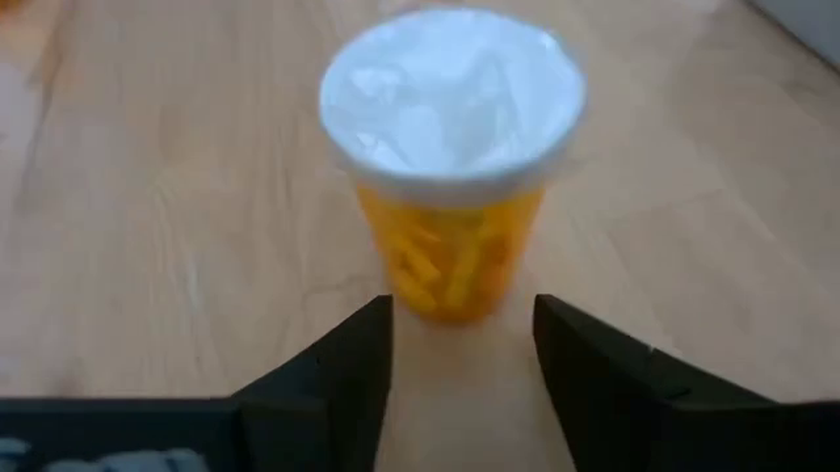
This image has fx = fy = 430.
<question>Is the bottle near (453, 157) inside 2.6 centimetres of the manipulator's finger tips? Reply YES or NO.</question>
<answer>NO</answer>
